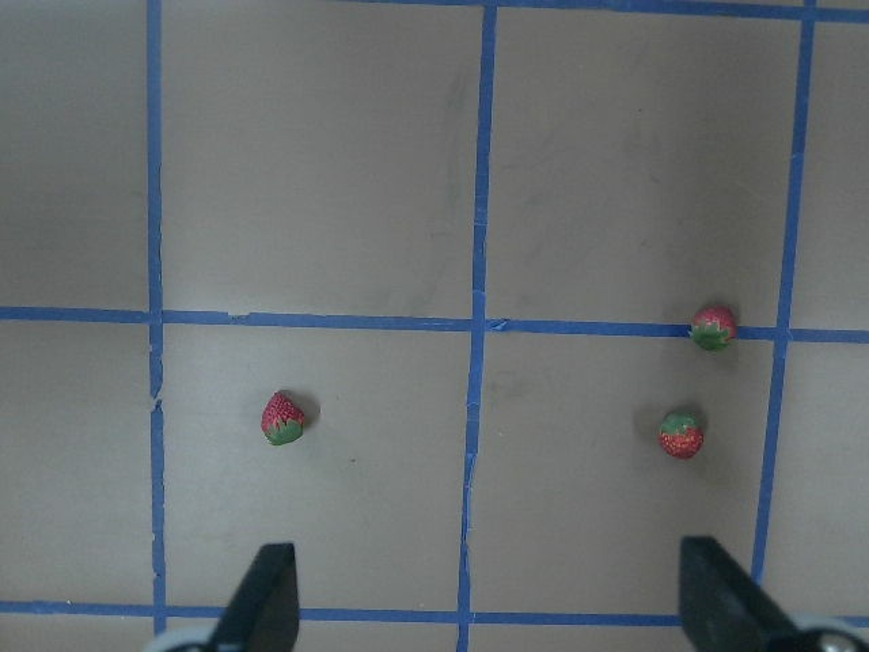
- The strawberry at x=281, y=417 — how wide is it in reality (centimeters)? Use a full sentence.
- The span of the strawberry at x=281, y=417 from edge to edge is 3.3 cm.
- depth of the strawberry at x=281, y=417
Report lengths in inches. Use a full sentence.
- From the lens, the strawberry at x=281, y=417 is about 18.0 in away.
